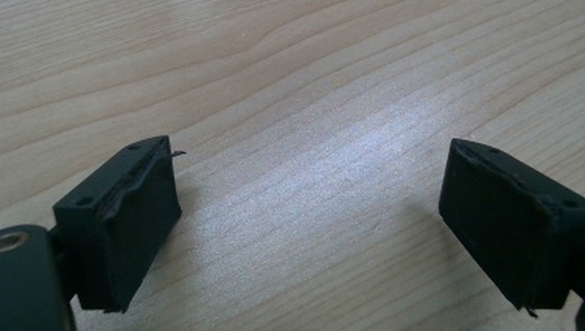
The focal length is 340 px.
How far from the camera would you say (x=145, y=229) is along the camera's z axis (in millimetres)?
75

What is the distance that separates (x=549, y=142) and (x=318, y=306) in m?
0.102

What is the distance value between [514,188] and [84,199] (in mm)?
84

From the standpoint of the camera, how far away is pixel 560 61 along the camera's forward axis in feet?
0.459

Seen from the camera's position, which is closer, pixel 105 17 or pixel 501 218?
pixel 501 218

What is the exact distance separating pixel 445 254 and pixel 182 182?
84 mm

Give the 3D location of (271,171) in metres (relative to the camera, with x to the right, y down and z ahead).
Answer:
(-0.007, 0.002, 0.110)

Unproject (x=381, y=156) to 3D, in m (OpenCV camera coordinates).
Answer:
(0.030, -0.003, 0.115)

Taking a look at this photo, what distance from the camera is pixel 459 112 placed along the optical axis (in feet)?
0.411

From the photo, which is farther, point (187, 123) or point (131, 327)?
point (187, 123)

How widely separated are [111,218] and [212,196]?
0.044 m

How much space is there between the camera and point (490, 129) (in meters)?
0.123

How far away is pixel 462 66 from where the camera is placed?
135 millimetres

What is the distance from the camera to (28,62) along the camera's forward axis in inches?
4.78

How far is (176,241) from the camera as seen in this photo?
0.325 feet

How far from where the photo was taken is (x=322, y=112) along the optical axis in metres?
0.121

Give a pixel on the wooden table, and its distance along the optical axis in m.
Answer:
(285,61), 0.130 m
